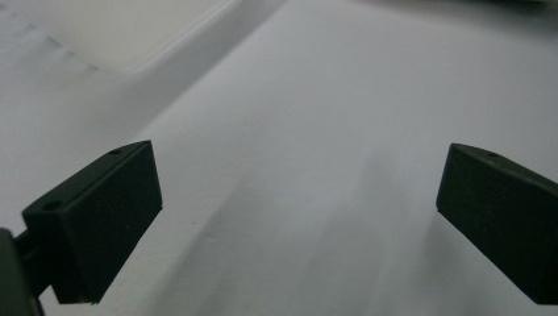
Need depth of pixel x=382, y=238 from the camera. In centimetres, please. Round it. 12 centimetres
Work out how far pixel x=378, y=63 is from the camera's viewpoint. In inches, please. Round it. 6 inches
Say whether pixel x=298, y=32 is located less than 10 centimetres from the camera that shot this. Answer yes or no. no
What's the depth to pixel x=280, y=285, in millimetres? 109 millimetres
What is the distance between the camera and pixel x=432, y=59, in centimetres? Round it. 16 centimetres
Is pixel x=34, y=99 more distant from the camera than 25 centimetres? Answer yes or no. no
